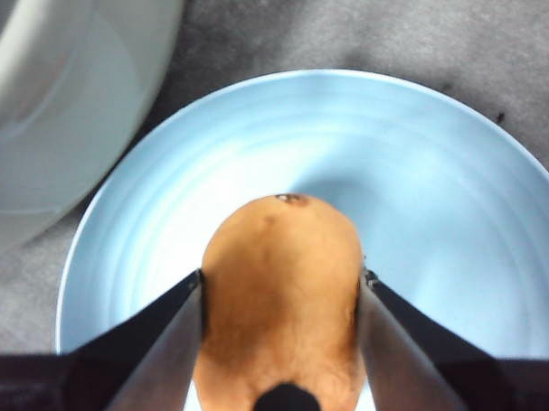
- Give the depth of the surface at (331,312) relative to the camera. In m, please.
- 0.111 m.
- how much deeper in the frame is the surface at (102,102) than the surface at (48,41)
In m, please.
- 0.029 m.
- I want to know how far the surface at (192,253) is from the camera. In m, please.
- 0.178 m.
